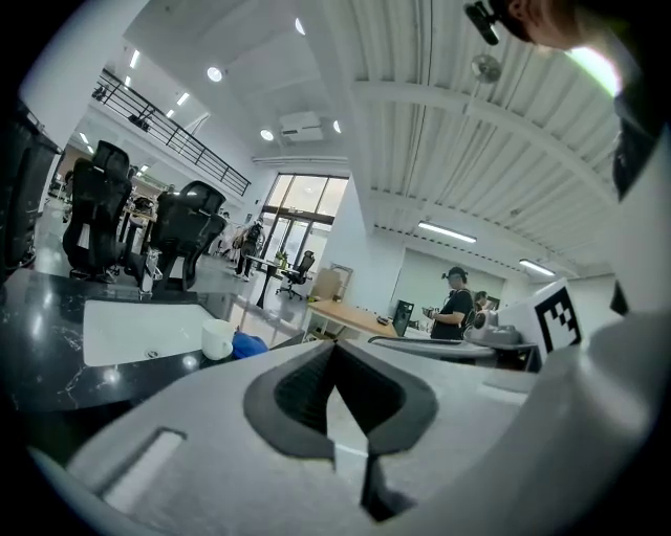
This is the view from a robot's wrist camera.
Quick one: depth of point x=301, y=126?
about 400 centimetres
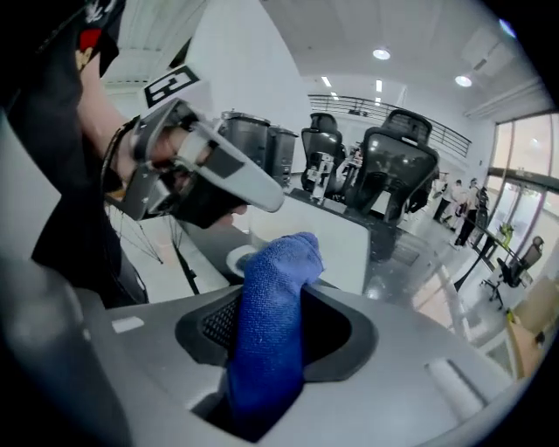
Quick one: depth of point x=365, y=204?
about 84 centimetres
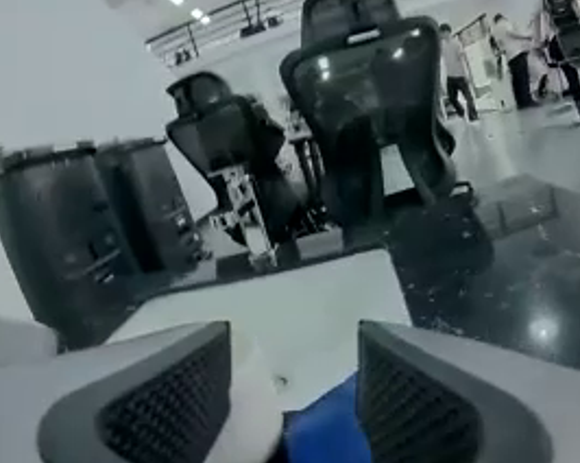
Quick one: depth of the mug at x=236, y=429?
about 17 centimetres
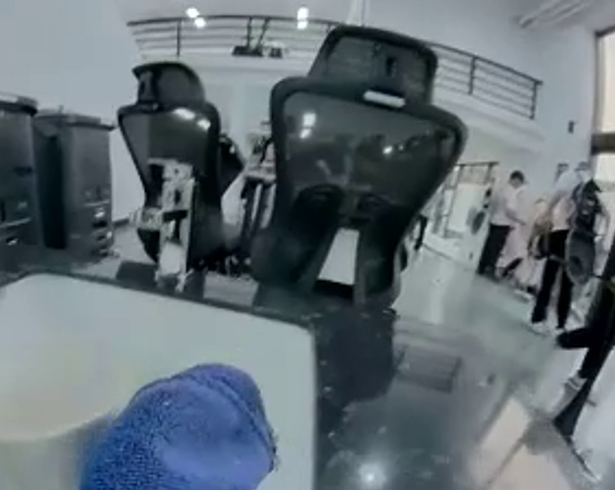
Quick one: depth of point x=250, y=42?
about 533 centimetres
